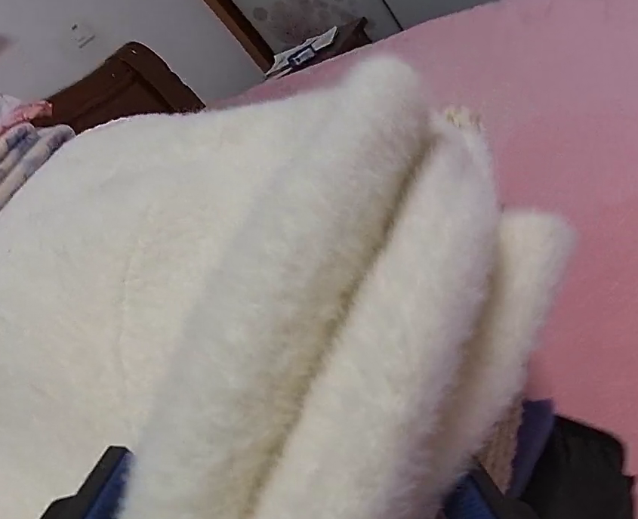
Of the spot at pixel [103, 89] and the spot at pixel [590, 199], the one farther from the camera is the spot at pixel [103, 89].
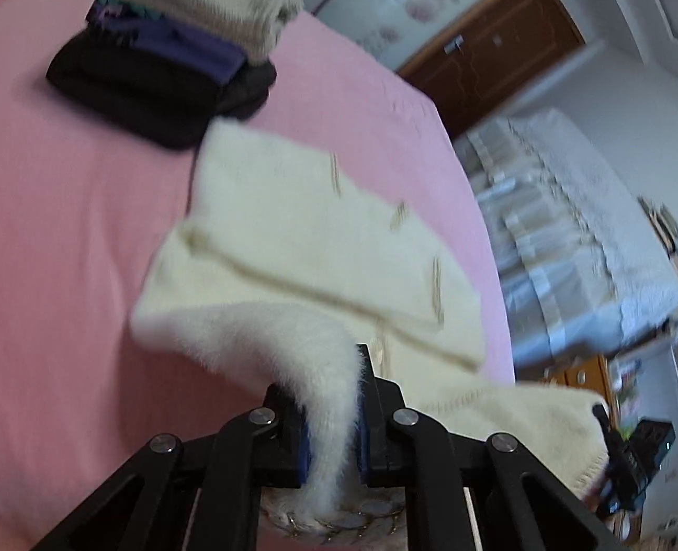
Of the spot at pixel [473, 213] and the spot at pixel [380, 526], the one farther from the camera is the spot at pixel [473, 213].
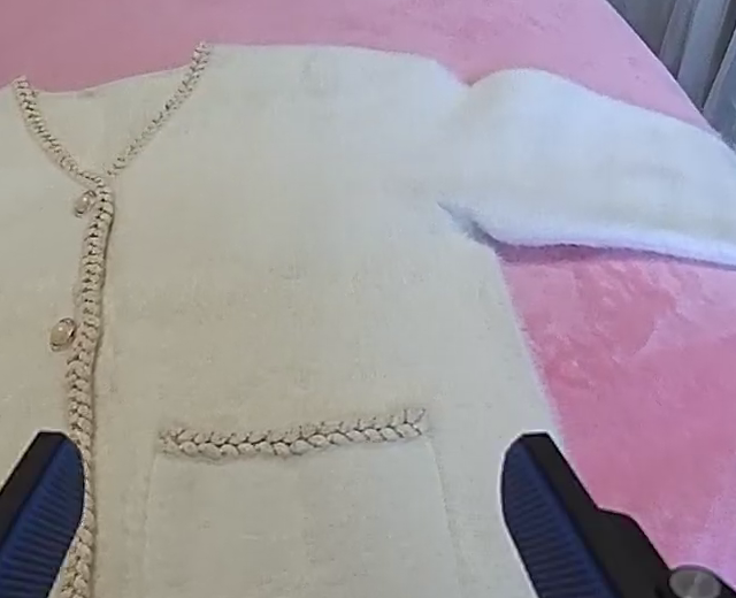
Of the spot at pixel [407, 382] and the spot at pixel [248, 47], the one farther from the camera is the spot at pixel [248, 47].
